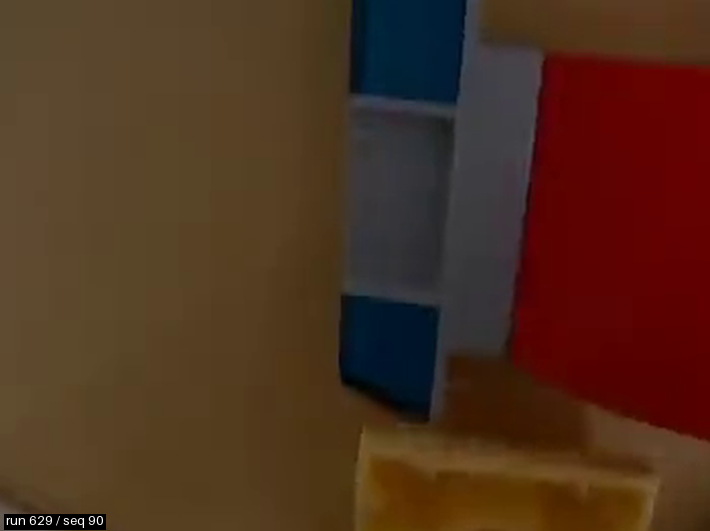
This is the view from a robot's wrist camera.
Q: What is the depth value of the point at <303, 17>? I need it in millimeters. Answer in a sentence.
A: In this image, the depth of the point at <303, 17> is roughly 95 mm.
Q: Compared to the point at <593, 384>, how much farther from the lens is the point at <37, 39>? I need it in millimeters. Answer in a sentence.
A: The front-to-back separation from the point at <593, 384> back to the point at <37, 39> is 22 mm.
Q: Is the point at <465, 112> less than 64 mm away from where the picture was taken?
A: No.
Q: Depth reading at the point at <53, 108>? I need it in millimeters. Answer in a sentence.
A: The point at <53, 108> lies at roughly 104 mm from the camera.
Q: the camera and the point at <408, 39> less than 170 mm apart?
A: Yes.
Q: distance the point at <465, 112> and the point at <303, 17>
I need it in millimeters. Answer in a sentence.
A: In the real scene, the point at <465, 112> and the point at <303, 17> are separated by 25 mm, point to point.
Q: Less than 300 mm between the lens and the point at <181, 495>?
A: Yes.
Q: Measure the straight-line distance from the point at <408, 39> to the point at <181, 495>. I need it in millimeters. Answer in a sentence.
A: The distance of the point at <408, 39> from the point at <181, 495> is about 73 mm.
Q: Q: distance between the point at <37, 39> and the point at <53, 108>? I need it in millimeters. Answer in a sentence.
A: The distance of the point at <37, 39> from the point at <53, 108> is about 8 mm.
